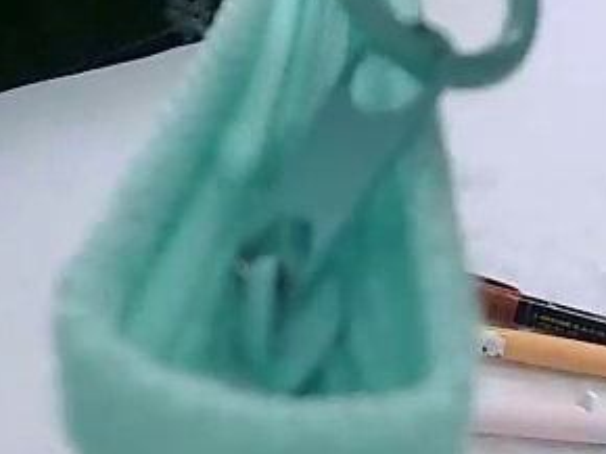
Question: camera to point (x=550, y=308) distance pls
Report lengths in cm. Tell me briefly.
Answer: Roughly 34.3 cm.

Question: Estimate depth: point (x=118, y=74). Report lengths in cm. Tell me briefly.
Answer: Looks like 48.9 cm.

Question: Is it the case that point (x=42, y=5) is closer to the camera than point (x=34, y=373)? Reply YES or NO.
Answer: NO

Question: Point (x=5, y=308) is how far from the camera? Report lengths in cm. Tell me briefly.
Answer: Point (x=5, y=308) sits about 36.1 cm away.

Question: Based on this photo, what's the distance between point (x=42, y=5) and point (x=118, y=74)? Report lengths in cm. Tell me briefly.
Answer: My estimate is 16.3 cm.

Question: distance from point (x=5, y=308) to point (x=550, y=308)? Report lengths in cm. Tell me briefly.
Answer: They're about 20.6 cm apart.

